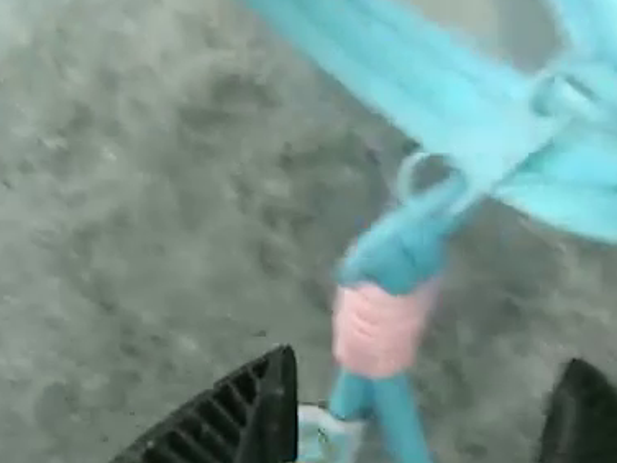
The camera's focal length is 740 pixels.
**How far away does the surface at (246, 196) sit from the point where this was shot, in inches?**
8.0 in

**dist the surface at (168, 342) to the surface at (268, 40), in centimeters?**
9.0 cm

